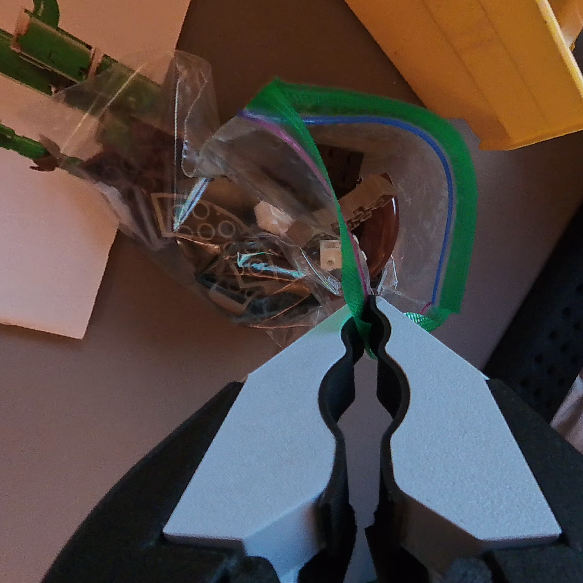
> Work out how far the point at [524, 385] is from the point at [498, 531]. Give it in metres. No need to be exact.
0.28
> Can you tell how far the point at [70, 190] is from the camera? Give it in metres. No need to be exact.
0.19
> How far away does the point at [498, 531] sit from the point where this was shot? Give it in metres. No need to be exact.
0.06
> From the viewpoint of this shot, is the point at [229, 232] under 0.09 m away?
no
